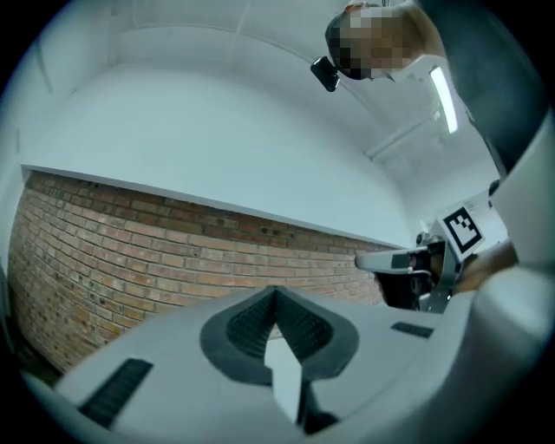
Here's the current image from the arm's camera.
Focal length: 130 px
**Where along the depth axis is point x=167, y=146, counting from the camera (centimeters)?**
around 49.2 cm

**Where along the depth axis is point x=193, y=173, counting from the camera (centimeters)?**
around 52.4 cm

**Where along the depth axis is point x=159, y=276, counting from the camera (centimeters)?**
around 45.9 cm

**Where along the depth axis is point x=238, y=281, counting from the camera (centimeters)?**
around 61.5 cm

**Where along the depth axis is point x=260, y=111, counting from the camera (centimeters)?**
around 86.6 cm

